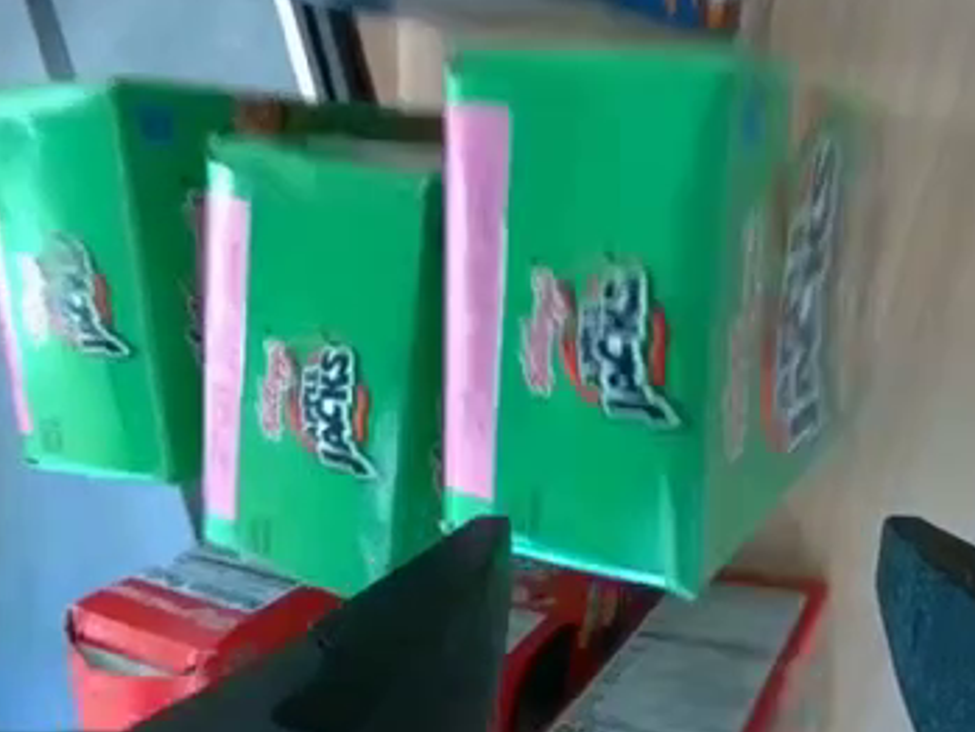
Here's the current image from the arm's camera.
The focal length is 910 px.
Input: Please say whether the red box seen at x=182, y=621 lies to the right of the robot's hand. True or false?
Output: false
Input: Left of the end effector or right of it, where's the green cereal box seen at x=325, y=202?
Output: left
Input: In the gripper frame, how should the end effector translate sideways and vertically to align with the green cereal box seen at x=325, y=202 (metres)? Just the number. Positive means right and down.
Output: -0.054, -0.038
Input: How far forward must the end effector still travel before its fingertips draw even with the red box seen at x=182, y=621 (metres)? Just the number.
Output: 0.056
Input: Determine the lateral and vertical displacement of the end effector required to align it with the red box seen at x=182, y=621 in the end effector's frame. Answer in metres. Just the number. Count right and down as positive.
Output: -0.098, 0.046
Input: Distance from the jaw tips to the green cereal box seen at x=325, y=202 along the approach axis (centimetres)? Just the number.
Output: 3.6
